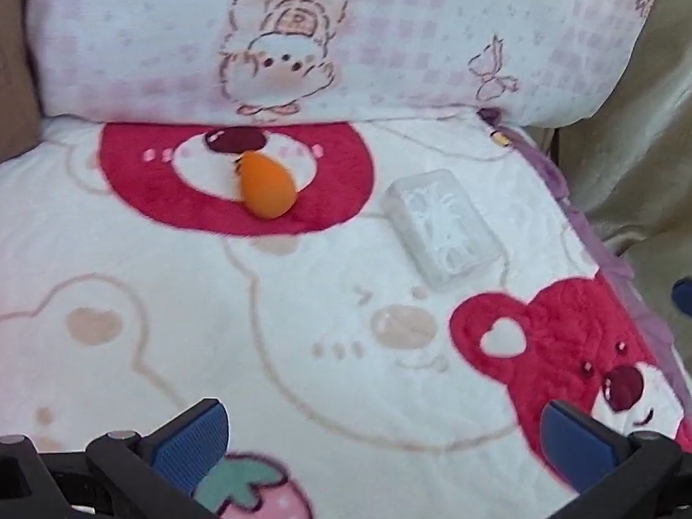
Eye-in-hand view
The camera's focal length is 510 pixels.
Can I get the width of the orange egg-shaped sponge at pixel (x=268, y=190) in inches?
1.5 in
How far off is the orange egg-shaped sponge at pixel (x=268, y=190) from whoever took this picture in inches?
13.8 in
For this image, determine the depth of the bear-print blanket at pixel (x=385, y=405). Give it in inches.
12.6 in
